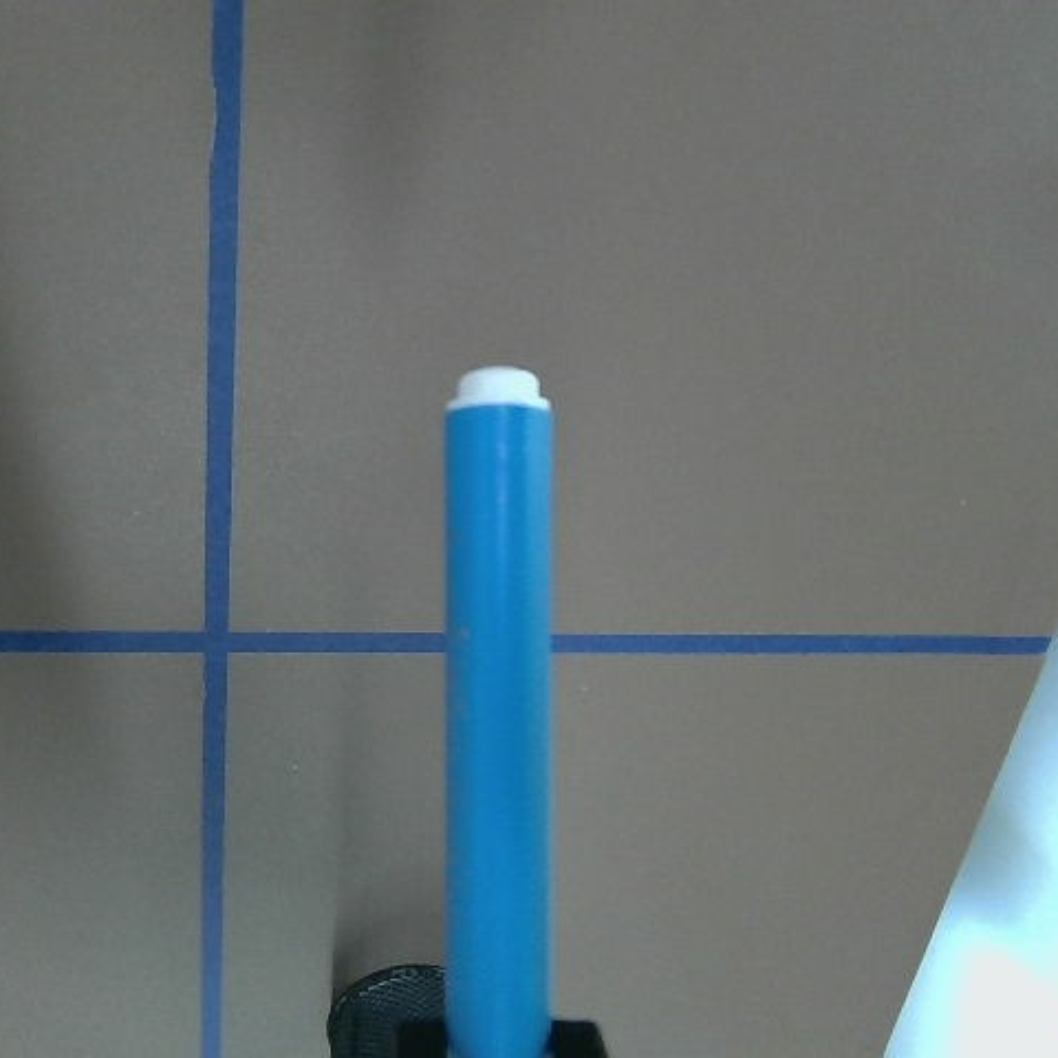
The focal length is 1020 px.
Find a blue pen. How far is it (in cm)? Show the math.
Position in the image: (499, 417)
Edges: (448, 713), (547, 713)
Size in pixels = 547 - 448 = 99 px
True size: about 1.3 cm
Distance = focal length * true size / size in pixels = 1020 * 1.3 / 99 = 13.4 cm
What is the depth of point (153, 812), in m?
0.464
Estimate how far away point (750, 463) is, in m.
0.429
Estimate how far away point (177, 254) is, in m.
0.361
